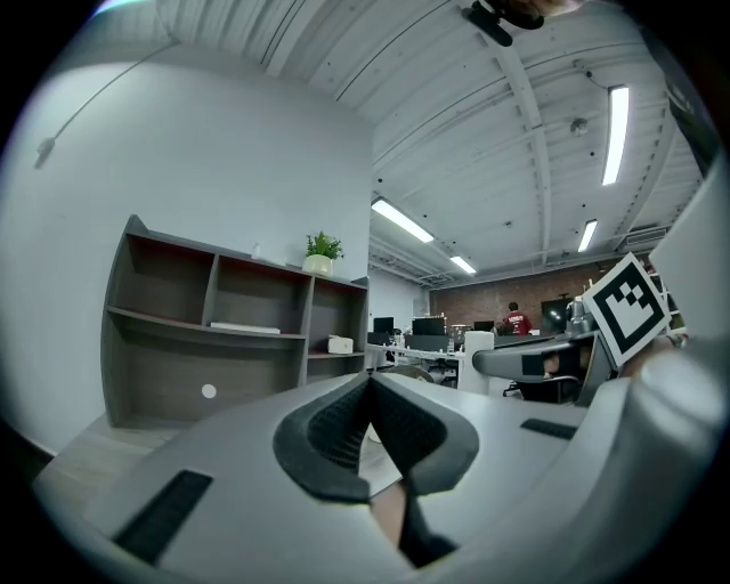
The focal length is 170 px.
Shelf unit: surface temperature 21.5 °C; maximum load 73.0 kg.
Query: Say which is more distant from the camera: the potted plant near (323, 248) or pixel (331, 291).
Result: pixel (331, 291)
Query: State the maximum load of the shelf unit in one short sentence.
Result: The shelf unit's maximum load is 73.0 kg.
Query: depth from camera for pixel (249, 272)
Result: 52.2 cm
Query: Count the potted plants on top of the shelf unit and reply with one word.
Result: One
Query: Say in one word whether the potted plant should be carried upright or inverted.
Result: Upright
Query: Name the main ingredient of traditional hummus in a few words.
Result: Chickpeas
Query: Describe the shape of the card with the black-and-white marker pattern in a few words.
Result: Flat and square
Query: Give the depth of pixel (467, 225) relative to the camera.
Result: 255.4 cm
